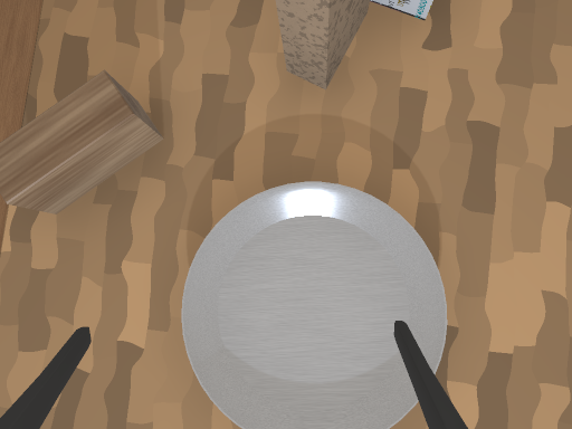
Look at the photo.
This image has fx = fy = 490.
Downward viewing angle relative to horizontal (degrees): 83
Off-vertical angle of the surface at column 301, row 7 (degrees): 0
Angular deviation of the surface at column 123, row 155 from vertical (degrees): 0
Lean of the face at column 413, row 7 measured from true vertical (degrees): 0
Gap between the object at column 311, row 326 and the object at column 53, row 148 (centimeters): 7.0
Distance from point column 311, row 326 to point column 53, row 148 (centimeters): 18.2
